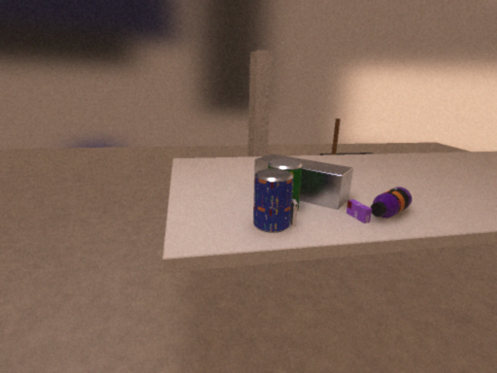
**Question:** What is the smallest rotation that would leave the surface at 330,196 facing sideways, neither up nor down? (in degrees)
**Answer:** 0 degrees.

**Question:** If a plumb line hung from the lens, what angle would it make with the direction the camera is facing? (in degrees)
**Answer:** 71 degrees.

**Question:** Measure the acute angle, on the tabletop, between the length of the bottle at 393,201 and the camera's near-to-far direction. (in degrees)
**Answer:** 48 degrees.

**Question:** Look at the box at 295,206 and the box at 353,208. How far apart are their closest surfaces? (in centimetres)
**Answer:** 13.5 centimetres.

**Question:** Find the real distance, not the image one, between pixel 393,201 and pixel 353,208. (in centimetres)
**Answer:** 8.1 centimetres.

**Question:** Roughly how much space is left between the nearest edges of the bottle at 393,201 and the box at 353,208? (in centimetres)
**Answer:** 1.0 centimetres.

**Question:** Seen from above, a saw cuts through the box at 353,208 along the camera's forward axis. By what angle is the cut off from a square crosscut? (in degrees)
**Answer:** 67 degrees.

